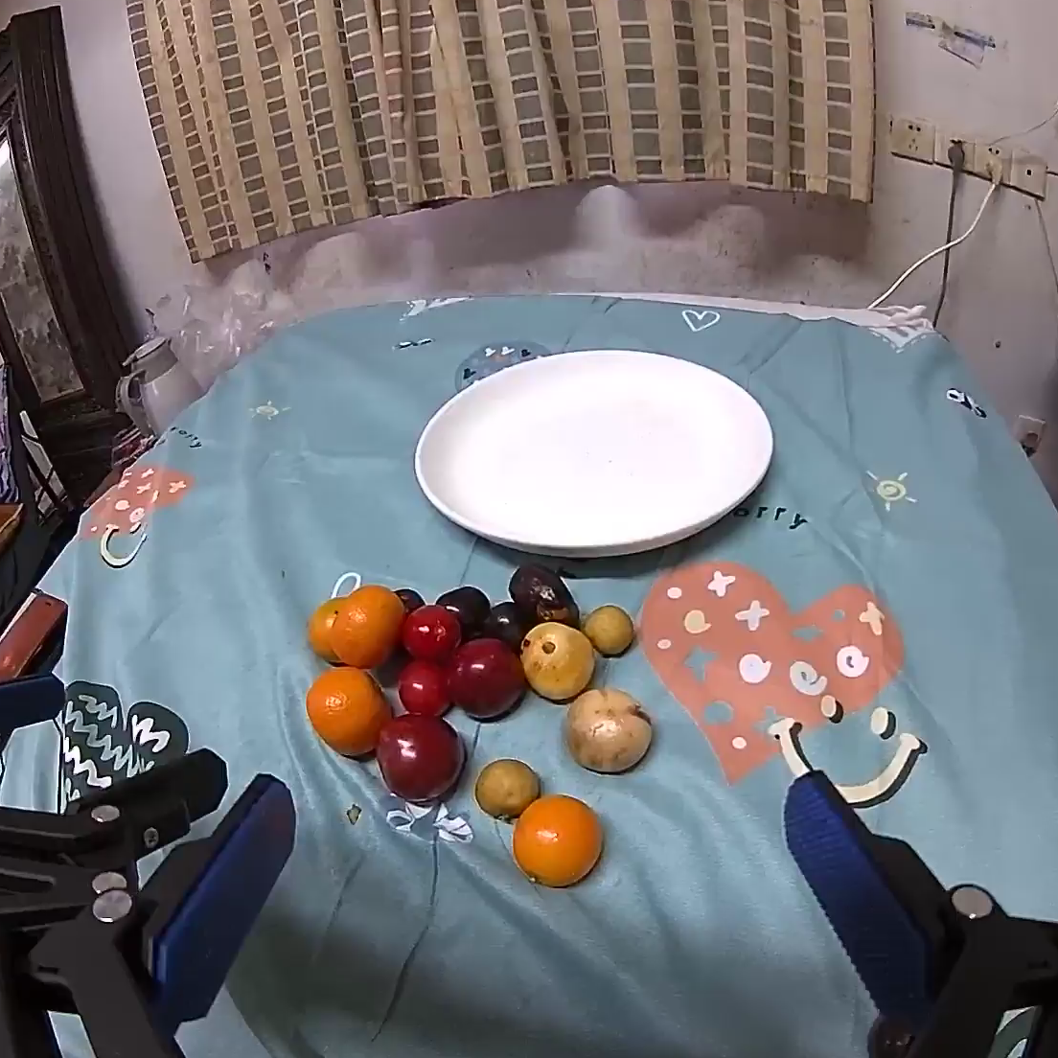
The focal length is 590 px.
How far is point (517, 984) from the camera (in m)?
0.209
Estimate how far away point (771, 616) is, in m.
0.312
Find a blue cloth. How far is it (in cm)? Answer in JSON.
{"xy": [442, 1039], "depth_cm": 19.4}
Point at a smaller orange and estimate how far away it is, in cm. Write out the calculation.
Position in the image: (559, 839)
Opposite edges: (513, 840), (602, 840)
Size in pixels = 602 - 513 = 89 px
Real size ≈ 3.7 cm
Distance from the camera = focal length × real size / size in pixels = 590 × 3.7 / 89 = 24.5 cm
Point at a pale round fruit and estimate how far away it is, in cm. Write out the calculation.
Position in the image: (559, 654)
Opposite edges: (557, 622), (557, 701)
Size in pixels = 701 - 622 = 79 px
Real size ≈ 3.9 cm
Distance from the camera = focal length × real size / size in pixels = 590 × 3.9 / 79 = 29.1 cm
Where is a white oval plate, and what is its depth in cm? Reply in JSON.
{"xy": [596, 450], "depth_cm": 43.2}
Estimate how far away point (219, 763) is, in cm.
14.2
